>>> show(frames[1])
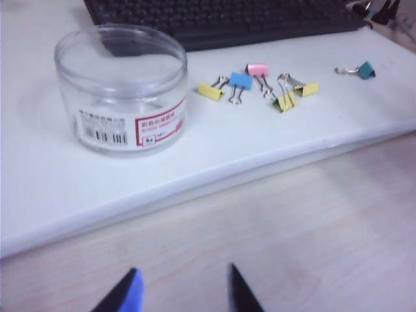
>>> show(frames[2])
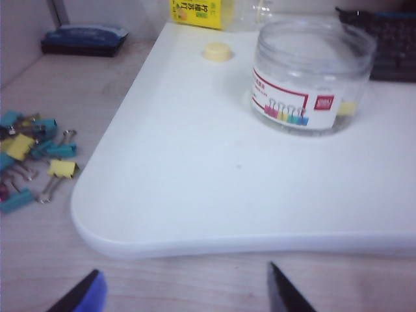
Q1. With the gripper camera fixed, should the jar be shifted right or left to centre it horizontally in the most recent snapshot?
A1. left

